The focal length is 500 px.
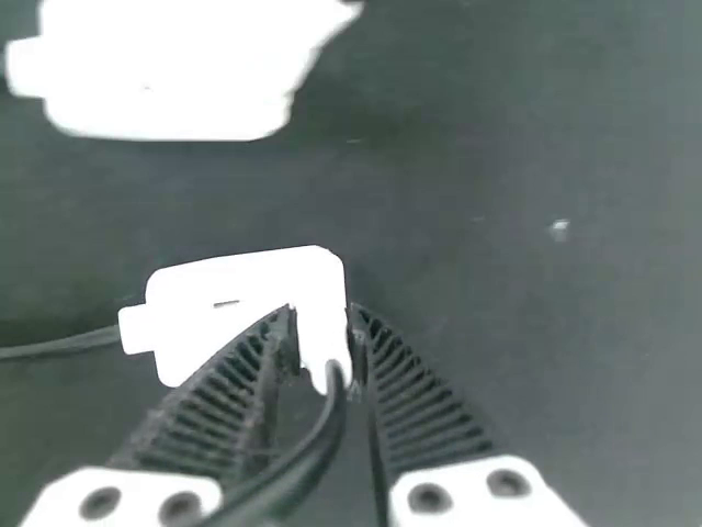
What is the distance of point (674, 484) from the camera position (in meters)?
0.232

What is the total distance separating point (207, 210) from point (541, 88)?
12.3 centimetres

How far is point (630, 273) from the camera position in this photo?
20.4 cm

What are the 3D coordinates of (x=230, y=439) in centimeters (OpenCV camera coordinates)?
(-2.0, 3.2, 8.8)

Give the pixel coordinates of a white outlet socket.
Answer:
(236,302)

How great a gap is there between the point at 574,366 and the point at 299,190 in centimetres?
13.2

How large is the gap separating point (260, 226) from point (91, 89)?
0.054m

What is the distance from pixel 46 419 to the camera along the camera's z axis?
12.6cm

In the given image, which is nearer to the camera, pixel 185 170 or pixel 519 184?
pixel 185 170

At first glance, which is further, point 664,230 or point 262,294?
point 664,230

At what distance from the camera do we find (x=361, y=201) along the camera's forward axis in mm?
155

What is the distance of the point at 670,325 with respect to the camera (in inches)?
8.57

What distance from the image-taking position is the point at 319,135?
0.148m

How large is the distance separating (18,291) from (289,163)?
7.6 centimetres

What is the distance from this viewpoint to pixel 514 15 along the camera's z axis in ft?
0.552

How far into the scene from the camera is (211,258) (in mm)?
139

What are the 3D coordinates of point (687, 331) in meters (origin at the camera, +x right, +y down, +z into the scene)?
(0.152, 0.033, 0.222)
